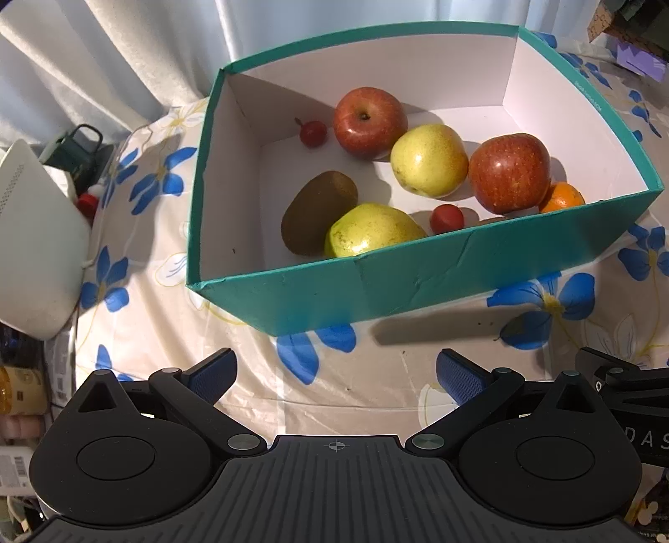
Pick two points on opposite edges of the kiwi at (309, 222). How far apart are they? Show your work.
True span ~ 7.0 cm
Edge pixels: (290, 250), (344, 174)
Span in the image = sqrt((344 - 290)**2 + (250 - 174)**2) = 93 px
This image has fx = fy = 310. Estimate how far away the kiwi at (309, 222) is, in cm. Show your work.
Distance from the camera = focal length * true span / span in the image = 310 * 7.0 / 93 = 23.3 cm
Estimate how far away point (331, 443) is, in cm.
6.1
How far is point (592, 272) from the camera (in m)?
0.199
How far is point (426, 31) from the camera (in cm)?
20.1
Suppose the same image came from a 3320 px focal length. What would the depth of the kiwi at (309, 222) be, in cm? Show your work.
Distance from the camera = focal length * true span / span in the image = 3320 * 7.0 / 93 = 249.9 cm
